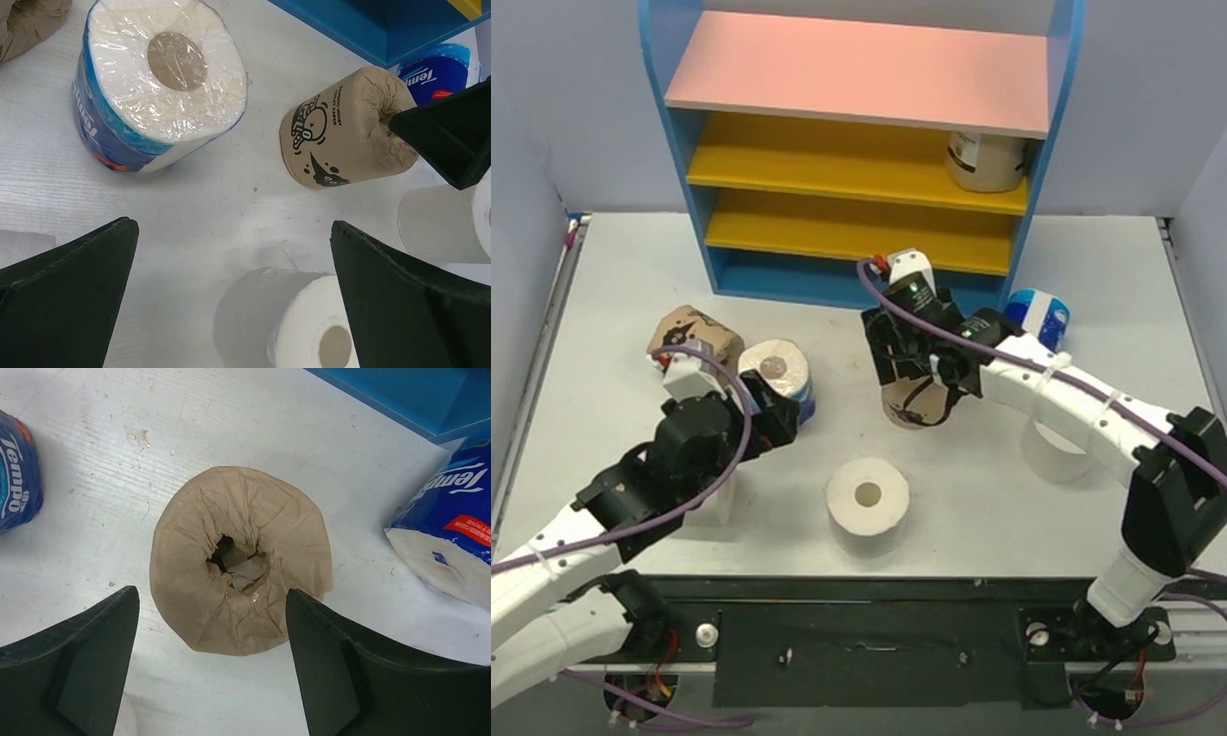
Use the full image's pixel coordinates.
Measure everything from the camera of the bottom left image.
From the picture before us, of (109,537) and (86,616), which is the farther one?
(109,537)

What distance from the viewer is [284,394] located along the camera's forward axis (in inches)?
11.42

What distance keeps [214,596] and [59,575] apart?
16.9 centimetres

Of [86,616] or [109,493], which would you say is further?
[109,493]

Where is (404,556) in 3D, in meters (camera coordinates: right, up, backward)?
(0.139, -0.004, -0.305)

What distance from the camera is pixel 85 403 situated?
0.865 feet

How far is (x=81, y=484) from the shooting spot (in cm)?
27.0

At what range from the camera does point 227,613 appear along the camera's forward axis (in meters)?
0.186

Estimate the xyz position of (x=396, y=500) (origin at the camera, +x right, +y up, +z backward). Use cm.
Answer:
(13.8, 4.7, -31.7)

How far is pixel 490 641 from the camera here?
0.348 metres

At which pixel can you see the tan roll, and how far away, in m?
(240, 559), 0.205 m

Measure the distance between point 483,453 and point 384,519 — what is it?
88mm

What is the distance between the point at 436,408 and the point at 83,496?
315 millimetres

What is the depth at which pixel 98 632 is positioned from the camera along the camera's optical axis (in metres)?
0.094

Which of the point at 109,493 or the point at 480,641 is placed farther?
the point at 480,641

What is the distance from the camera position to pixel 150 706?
0.982 feet

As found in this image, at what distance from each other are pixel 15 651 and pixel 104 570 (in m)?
0.220

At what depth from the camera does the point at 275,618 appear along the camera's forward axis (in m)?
0.188
